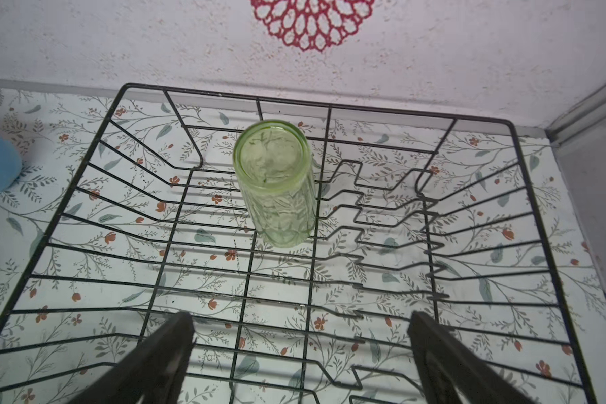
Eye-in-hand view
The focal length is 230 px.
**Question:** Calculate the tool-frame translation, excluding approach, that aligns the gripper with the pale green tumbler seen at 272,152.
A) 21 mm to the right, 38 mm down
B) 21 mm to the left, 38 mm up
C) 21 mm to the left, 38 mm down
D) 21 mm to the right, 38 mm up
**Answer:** B

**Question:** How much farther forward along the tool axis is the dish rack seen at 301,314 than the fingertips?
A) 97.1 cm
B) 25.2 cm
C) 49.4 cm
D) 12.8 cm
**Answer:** D

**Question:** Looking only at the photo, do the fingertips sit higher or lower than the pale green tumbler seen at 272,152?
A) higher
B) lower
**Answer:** B

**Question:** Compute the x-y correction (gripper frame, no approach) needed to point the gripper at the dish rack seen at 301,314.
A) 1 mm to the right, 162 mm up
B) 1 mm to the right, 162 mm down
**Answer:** B

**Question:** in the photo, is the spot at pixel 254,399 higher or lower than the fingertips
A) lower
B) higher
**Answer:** A

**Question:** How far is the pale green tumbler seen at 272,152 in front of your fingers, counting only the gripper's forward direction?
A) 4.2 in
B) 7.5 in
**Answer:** A

